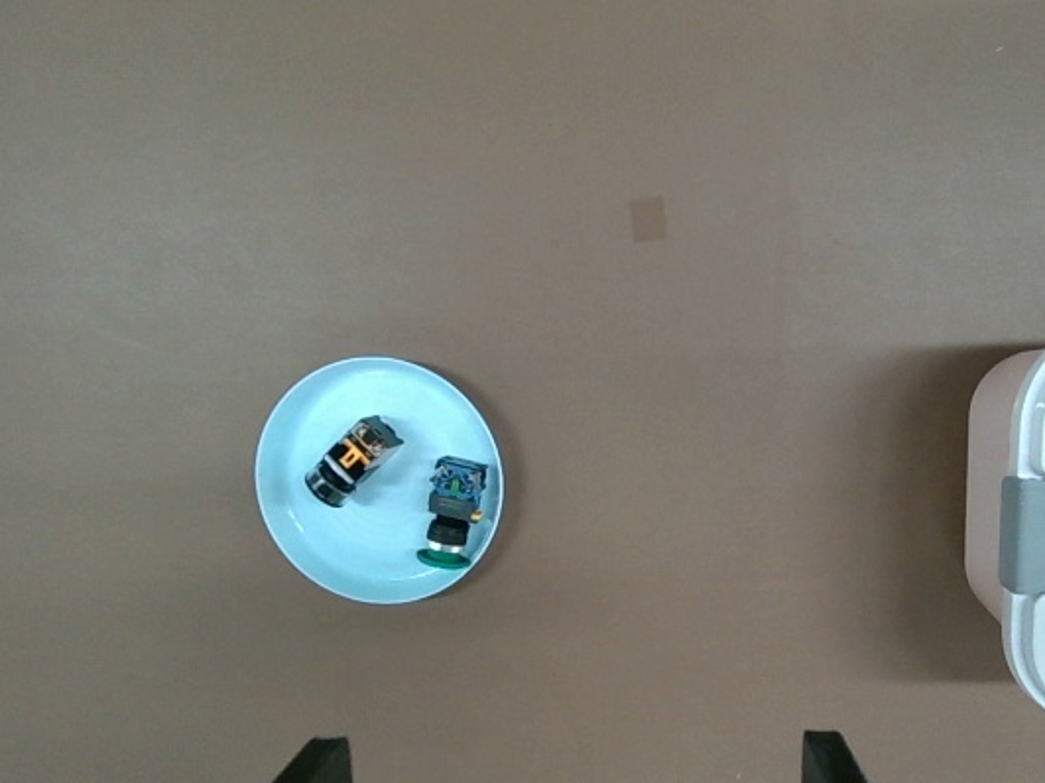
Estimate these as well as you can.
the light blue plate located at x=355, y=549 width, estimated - 184mm
